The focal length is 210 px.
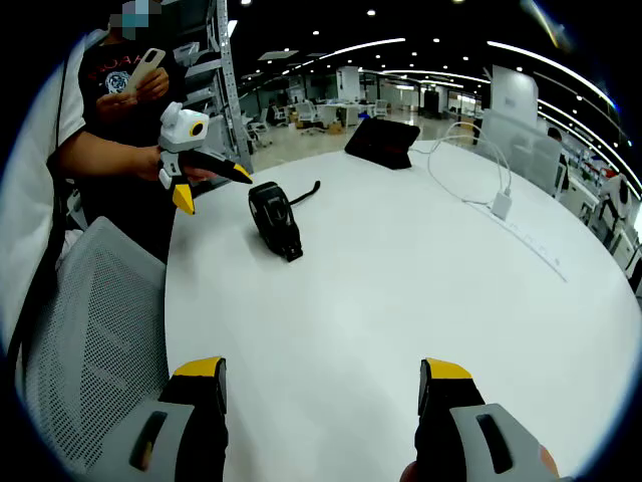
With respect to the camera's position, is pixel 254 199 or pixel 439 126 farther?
pixel 439 126

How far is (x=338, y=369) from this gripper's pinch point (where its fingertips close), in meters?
0.065

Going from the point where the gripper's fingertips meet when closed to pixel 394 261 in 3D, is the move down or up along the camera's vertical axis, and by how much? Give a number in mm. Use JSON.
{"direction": "up", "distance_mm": 54}

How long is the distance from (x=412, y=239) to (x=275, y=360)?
24.5cm

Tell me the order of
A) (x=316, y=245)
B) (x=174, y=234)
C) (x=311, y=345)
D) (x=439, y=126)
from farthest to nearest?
(x=439, y=126) → (x=174, y=234) → (x=316, y=245) → (x=311, y=345)

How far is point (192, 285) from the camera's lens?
0.856ft

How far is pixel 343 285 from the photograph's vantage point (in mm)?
246

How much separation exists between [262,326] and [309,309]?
0.179 feet

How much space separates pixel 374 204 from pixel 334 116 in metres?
4.515

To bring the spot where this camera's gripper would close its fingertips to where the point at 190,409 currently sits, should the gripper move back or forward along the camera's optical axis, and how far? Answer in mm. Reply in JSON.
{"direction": "back", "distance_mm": 69}

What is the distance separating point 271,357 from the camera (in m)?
0.185

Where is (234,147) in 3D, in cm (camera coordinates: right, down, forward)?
(-55.7, -66.6, 110.0)

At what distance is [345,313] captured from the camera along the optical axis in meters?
0.218

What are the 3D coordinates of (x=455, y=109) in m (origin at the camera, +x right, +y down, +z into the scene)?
(3.434, -3.814, 3.788)

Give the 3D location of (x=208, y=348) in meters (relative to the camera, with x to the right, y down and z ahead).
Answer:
(-0.127, 0.102, 0.191)

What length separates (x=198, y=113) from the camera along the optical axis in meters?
0.234

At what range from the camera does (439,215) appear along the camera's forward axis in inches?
13.36

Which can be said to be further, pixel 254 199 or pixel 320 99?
pixel 320 99

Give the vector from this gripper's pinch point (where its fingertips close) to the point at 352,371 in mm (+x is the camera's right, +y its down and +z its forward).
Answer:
(21, 43, 46)

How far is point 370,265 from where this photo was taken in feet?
0.869

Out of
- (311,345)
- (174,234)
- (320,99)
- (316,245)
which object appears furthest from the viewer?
(320,99)

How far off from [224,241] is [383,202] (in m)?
0.292

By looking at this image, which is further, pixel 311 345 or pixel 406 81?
pixel 406 81

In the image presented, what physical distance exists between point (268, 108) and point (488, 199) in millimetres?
5511

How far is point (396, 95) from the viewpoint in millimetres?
4119

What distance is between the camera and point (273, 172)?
541 mm

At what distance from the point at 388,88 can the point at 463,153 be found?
17.164 ft
